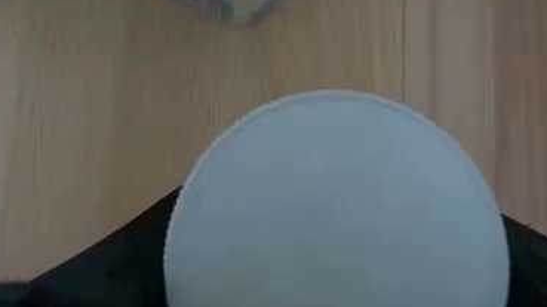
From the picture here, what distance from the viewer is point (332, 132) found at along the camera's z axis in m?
0.063

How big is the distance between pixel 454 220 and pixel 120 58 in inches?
4.67

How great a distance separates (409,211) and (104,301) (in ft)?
0.124

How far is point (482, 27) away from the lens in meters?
0.167

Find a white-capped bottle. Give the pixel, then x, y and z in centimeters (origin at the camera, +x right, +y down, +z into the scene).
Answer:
[335, 235], at (0.8, 1.0, 6.2)

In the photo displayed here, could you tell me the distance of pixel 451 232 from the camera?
0.062m

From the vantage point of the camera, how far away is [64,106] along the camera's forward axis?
147 mm

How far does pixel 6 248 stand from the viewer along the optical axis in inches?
5.80

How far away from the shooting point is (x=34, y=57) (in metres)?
0.148

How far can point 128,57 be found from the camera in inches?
5.88

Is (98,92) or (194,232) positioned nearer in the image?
(194,232)

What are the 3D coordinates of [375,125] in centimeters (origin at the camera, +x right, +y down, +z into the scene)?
(1.4, -0.4, 6.3)

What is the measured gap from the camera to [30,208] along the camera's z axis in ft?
0.486

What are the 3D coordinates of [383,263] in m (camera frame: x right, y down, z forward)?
(0.014, 0.014, 0.062)

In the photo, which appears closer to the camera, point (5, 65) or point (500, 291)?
point (500, 291)

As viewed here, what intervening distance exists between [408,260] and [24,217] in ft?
0.417
